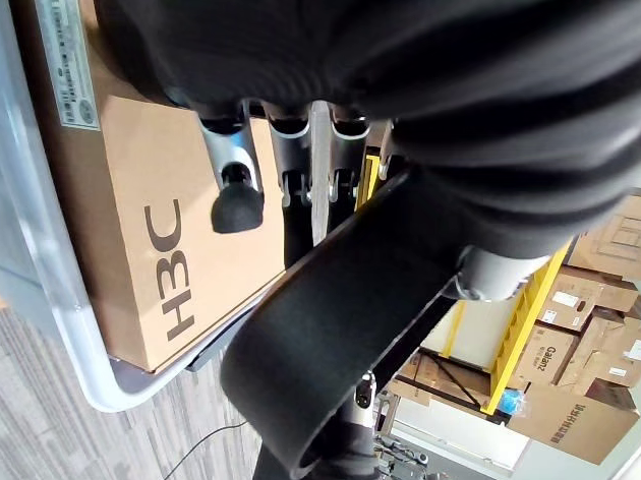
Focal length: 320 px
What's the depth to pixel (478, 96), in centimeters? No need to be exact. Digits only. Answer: 7
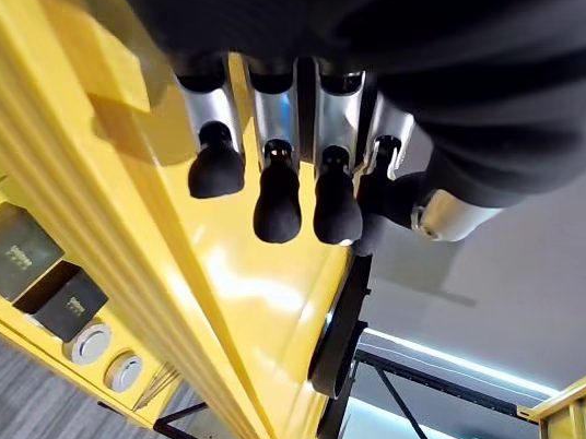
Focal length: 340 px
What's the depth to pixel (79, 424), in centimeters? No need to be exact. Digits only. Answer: 105
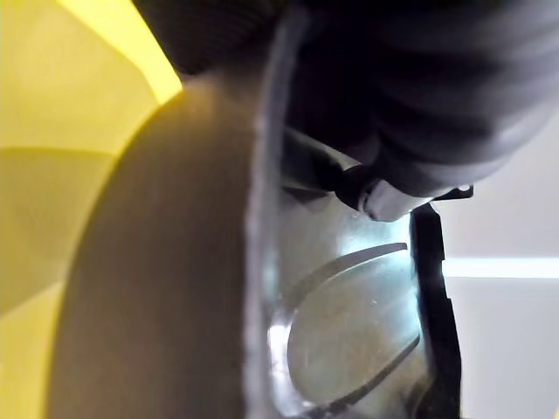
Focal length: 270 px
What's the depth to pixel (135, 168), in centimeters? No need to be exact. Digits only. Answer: 6
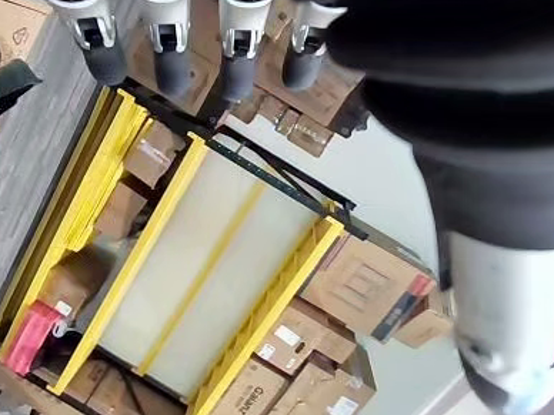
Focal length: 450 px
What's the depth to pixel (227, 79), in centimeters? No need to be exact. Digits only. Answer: 20
